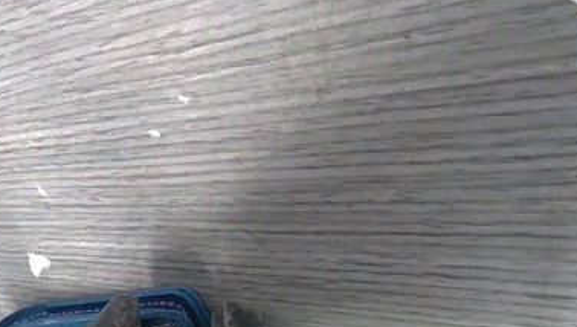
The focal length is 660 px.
Operator: From this vantage point, how far off is the spot at pixel column 515, row 11?
Robot: Approx. 9.6 cm.
Operator: What's the camera's distance to the spot at pixel column 49, row 323?
Robot: Approx. 17.3 cm.
Operator: How long would a straight line from the spot at pixel column 92, row 229 to the spot at pixel column 515, row 11 be?
Robot: Approx. 10.5 cm.
Operator: What's the distance from my viewpoint to the spot at pixel column 74, row 263?
Robot: Approx. 16.7 cm.
Operator: How much farther into the scene does the spot at pixel column 34, row 211 lie than the spot at pixel column 359, row 284?
Robot: Approx. 3.8 cm.
Operator: distance camera the spot at pixel column 92, row 229
Robot: Approx. 15.7 cm.
